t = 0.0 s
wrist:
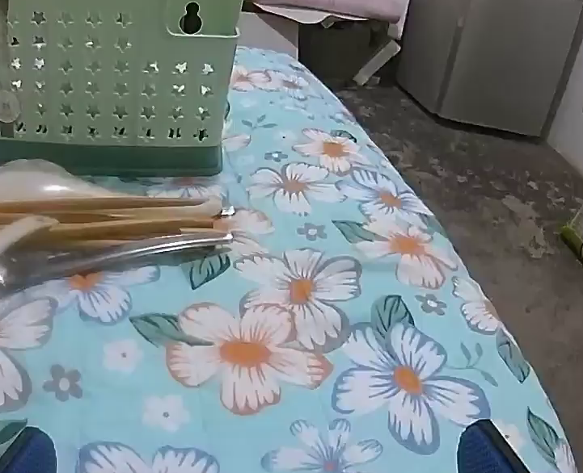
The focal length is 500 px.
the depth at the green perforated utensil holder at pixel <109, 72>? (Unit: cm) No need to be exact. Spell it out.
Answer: twenty-nine centimetres
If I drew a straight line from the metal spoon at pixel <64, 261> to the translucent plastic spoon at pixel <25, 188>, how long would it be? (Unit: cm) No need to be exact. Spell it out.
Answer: seven centimetres
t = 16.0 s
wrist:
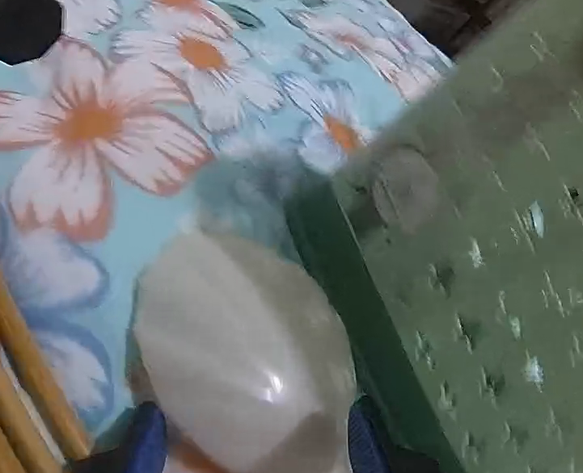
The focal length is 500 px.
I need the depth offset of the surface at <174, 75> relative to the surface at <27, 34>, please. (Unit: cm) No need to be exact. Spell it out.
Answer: seven centimetres
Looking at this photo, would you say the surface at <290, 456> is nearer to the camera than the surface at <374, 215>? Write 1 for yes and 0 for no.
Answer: 1
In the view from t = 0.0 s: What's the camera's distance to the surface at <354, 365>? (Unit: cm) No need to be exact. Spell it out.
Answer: twenty-two centimetres
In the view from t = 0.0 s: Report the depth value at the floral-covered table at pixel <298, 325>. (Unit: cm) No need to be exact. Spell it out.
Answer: twenty-four centimetres
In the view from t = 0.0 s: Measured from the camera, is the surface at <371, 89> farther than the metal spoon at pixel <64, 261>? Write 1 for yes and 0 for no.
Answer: 1
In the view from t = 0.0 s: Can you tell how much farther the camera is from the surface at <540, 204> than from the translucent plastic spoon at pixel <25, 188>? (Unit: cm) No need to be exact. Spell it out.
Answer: one hundred thirty-four centimetres
